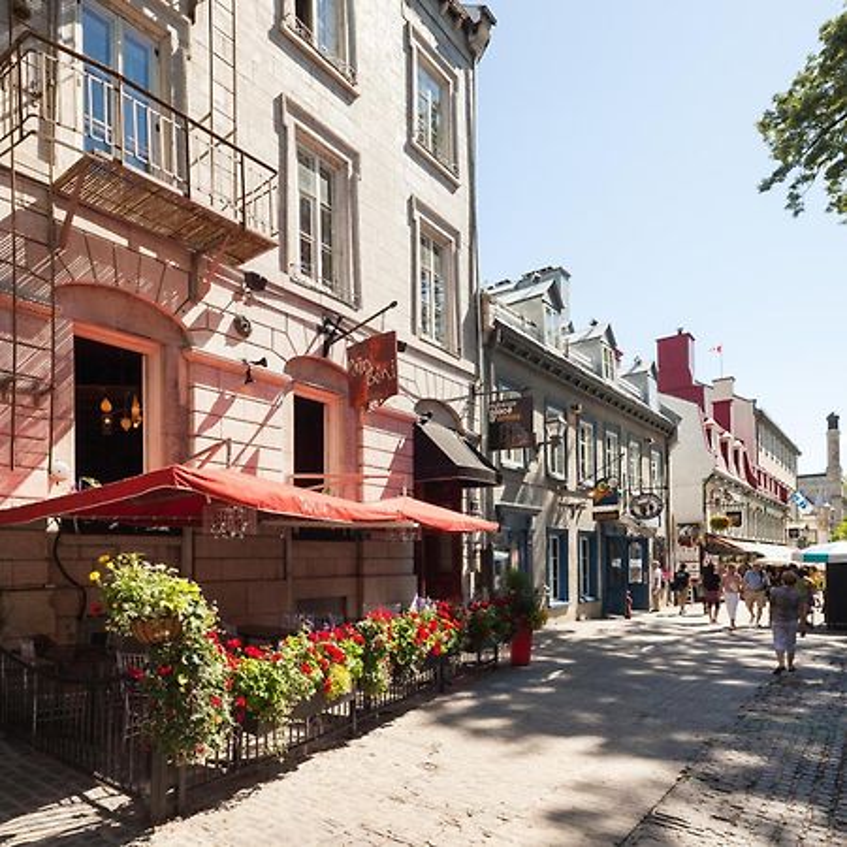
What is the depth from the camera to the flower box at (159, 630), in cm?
573.8
